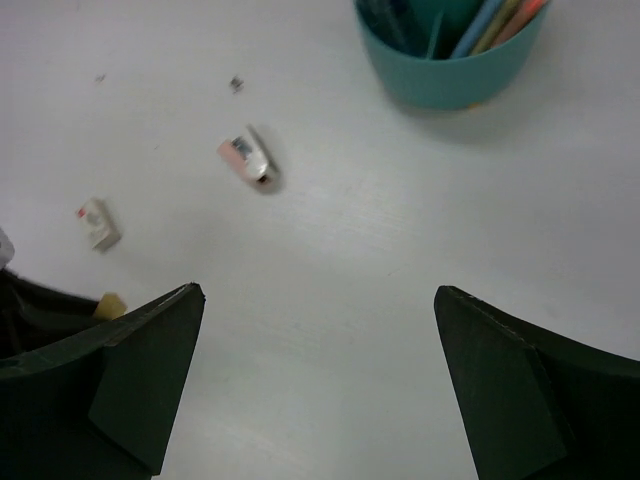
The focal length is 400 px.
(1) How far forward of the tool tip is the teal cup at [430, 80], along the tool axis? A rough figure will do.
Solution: Looks like 21 centimetres.
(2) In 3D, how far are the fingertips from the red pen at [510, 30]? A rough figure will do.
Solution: The gap is 26 centimetres.
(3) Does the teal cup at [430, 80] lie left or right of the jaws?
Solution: Right, I think.
